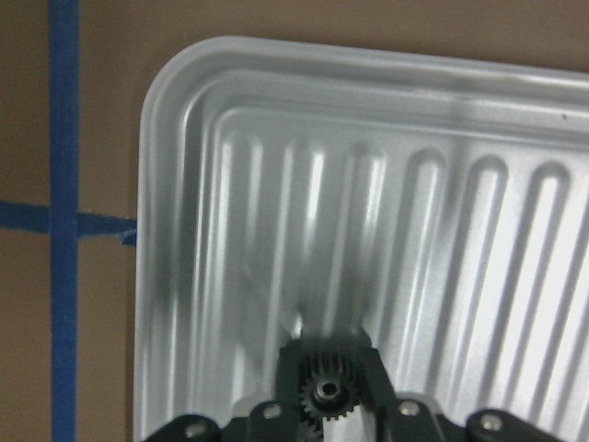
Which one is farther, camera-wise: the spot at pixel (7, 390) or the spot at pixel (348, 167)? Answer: From the camera's viewpoint, the farther of the spot at pixel (7, 390) and the spot at pixel (348, 167) is the spot at pixel (7, 390).
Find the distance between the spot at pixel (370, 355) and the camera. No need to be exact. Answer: The spot at pixel (370, 355) is at a depth of 149mm.
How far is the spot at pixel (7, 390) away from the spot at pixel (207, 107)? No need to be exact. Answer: The estimated distance from the spot at pixel (207, 107) to the spot at pixel (7, 390) is 136mm.
